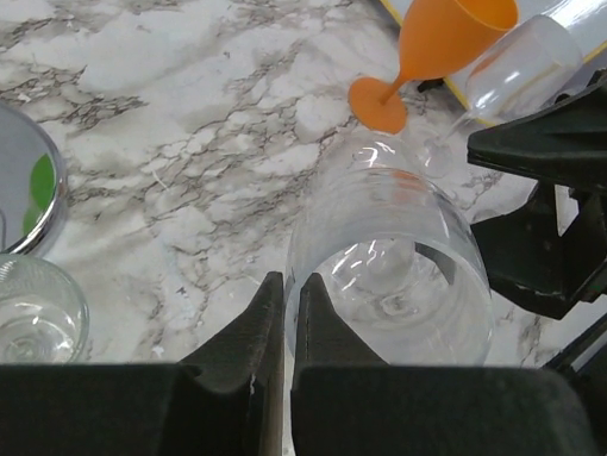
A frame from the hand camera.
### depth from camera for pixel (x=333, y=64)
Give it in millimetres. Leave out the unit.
517

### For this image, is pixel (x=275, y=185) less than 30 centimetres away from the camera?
nope

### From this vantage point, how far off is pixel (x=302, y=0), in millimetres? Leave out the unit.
537

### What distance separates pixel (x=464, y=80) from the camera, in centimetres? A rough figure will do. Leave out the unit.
53

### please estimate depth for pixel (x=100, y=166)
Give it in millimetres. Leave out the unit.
370

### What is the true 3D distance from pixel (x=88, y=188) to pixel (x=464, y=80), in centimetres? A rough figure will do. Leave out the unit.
42

